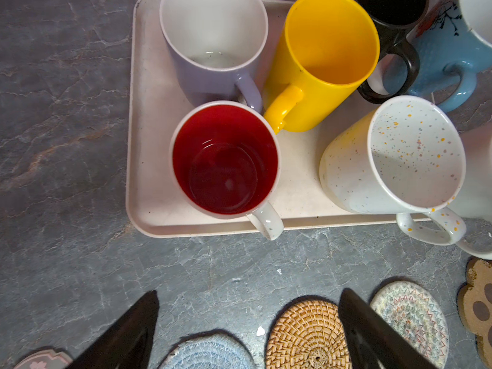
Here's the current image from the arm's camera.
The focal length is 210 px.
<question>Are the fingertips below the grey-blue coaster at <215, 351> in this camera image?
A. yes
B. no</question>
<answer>B</answer>
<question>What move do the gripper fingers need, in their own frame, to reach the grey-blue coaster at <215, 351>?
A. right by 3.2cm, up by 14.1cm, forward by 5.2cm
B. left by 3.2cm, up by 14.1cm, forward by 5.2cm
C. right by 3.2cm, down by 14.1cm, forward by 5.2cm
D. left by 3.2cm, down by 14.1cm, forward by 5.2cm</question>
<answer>D</answer>
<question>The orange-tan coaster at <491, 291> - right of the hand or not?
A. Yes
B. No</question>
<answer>A</answer>
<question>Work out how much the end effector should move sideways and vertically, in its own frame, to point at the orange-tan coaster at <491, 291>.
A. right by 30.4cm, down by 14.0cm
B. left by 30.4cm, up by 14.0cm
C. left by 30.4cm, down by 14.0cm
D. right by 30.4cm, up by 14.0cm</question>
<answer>A</answer>
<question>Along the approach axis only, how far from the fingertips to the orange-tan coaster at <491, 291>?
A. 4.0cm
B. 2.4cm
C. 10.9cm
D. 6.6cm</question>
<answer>C</answer>
